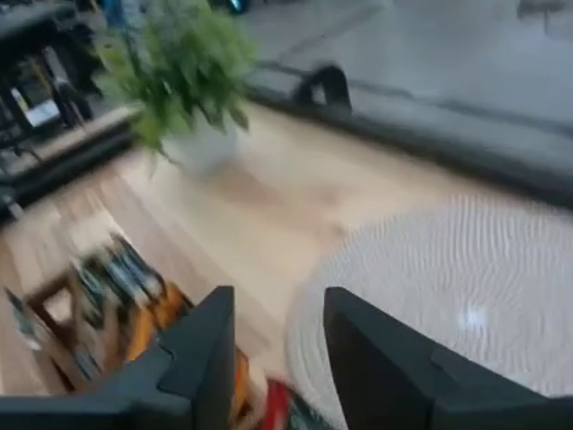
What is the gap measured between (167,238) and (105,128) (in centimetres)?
28.2

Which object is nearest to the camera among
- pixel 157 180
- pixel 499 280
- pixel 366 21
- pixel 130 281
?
pixel 130 281

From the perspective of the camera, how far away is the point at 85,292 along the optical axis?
0.825ft

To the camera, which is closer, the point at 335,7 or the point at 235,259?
the point at 235,259

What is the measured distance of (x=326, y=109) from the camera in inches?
19.03

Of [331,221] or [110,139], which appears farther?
[110,139]

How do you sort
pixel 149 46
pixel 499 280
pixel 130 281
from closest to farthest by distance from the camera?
pixel 130 281
pixel 499 280
pixel 149 46

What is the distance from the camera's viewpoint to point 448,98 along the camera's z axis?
2195 millimetres

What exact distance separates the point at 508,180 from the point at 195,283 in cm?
23.2

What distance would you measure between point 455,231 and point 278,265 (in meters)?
0.120

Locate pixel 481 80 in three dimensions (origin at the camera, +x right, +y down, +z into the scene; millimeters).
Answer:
(908, -632, 2238)

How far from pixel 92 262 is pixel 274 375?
128mm

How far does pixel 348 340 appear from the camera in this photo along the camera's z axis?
3.50 inches

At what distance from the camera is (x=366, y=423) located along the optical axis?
8.2cm

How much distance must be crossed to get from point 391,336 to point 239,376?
0.395 ft

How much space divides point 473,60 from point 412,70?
0.967 feet

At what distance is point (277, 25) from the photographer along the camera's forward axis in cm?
387.8

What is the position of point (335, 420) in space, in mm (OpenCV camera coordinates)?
(23, 99, 218)

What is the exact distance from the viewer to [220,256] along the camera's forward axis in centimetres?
35.2

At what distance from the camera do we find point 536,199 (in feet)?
1.030

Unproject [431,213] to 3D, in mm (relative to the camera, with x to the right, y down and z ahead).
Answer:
(99, -1, 325)

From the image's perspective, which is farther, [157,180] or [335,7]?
[335,7]

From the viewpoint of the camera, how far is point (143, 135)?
38.4cm
